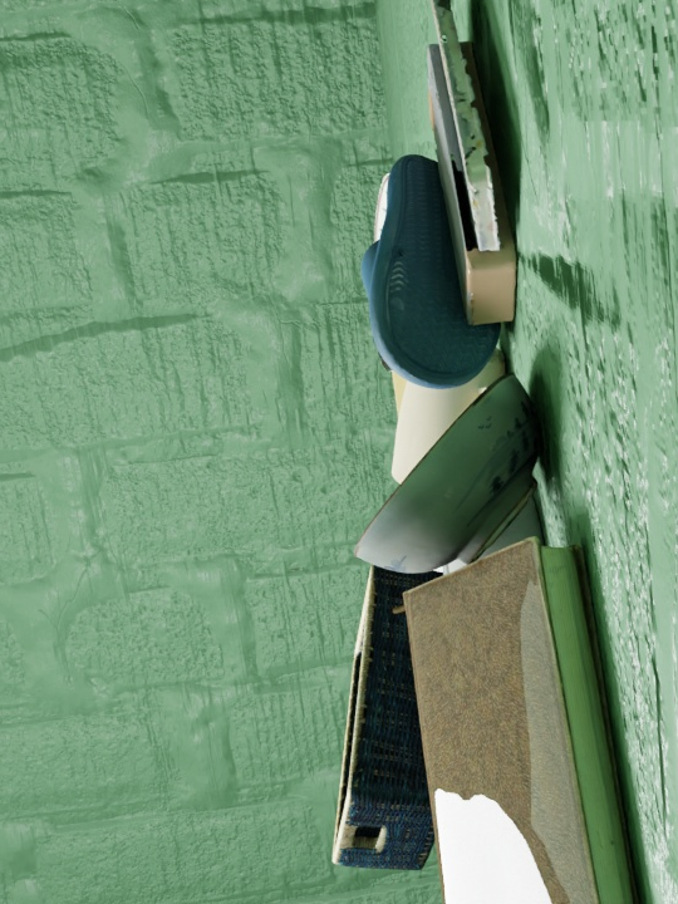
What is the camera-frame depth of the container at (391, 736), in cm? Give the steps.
Opposite edges: (412, 574), (379, 869)
Physical span across the line of sight ≈ 22.3 cm
Span in pixels = √((412 − 379)² + (869 − 574)²) = 297 px
Focal length ≈ 1150 px
Depth = focal length × physical span ÷ span in pixels = 1150 × 22.3 ÷ 297 = 86.3 cm
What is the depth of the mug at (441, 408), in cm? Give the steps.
Opposite edges: (503, 355), (391, 473)
Physical span across the line of sight ≈ 12.0 cm
Span in pixels = √((503 − 391)² + (473 − 355)²) = 163 px
Depth = focal length × physical span ÷ span in pixels = 1150 × 12.0 ÷ 163 = 84.7 cm
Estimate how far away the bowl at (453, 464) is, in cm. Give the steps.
Opposite edges: (528, 395), (369, 564)
Physical span across the line of sight ≈ 13.9 cm
Span in pixels = √((528 − 369)² + (564 − 395)²) = 232 px
Depth = focal length × physical span ÷ span in pixels = 1150 × 13.9 ÷ 232 = 68.9 cm
